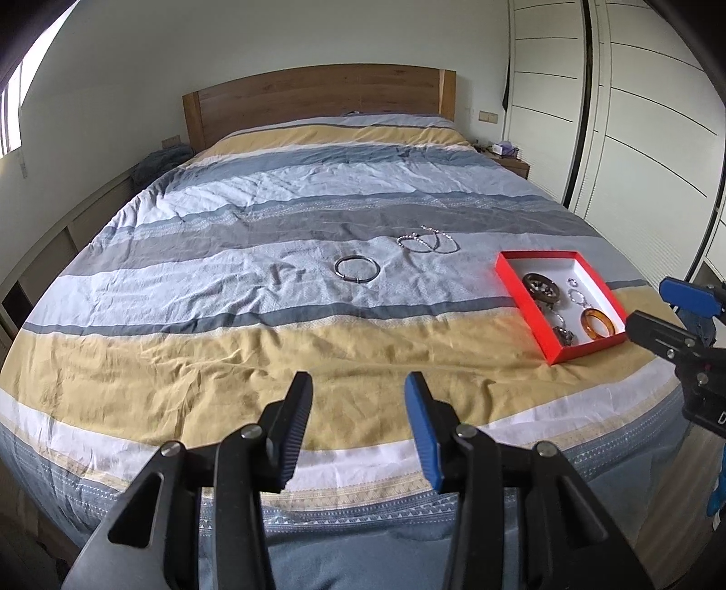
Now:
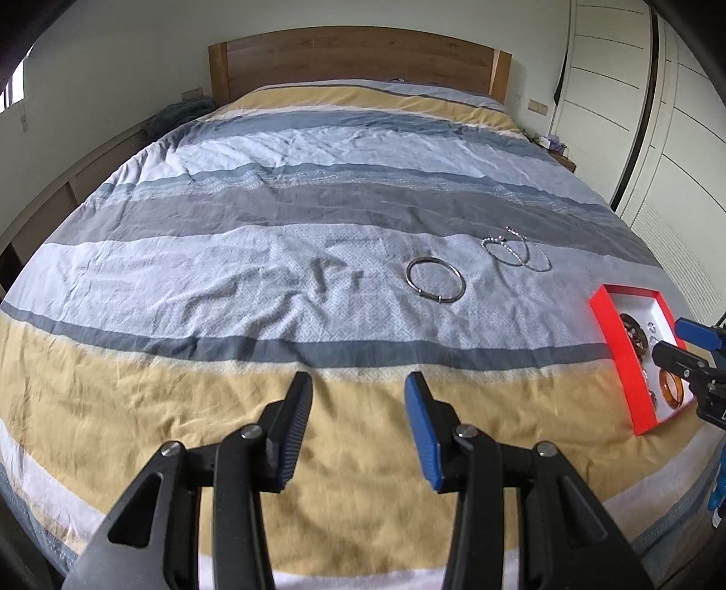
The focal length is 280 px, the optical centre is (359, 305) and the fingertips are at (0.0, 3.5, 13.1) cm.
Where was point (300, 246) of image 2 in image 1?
[263, 258]
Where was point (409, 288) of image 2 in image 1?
[336, 276]
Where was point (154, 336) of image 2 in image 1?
[167, 323]
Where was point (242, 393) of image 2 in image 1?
[226, 345]
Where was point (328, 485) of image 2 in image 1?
[274, 387]
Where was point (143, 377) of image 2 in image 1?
[160, 347]
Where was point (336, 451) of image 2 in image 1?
[281, 370]
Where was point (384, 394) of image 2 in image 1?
[312, 334]
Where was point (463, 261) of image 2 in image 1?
[379, 255]
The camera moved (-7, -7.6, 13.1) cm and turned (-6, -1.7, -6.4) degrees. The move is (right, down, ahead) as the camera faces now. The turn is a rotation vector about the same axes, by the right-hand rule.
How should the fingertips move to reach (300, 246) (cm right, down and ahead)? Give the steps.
Same point in image 1: (263, 258)
Lens distortion: too large to triangulate
Depth ≈ 32.7 cm
Right of the camera ≈ -7.2 cm
Down from the camera ≈ -7.2 cm
Offset = (right, down, depth) − fingertips = (-7.2, -7.2, 32.7) − (0.0, 3.5, 13.1) = (-7.2, -10.7, 19.6) cm
Would the fingertips close on that exact spot? no
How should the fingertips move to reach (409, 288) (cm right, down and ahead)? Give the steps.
Same point in image 1: (336, 276)
Lens distortion: small
With the camera's turn undone = (336, 276) rotated by (6, 1.7, 6.4) degrees = (349, 244)
Parallax in x = 349 − 409 = -60 px
Pixels from centre = 349 − 359 = -10 px
Depth = (focal length × move right − pixels from centre × move ahead) / parallax = (280 × (-7) − (-10) × 13.1) / (-60) = (-1960 − (-131)) / (-60) = -1829 / (-60) = 30.5 cm
Right of the camera ≈ 5.5 cm
Down from the camera ≈ -2.0 cm
Offset = (right, down, depth) − fingertips = (5.5, -2.0, 30.5) − (0.0, 3.5, 13.1) = (5.5, -5.5, 17.4) cm
Would the fingertips close on that exact spot? no
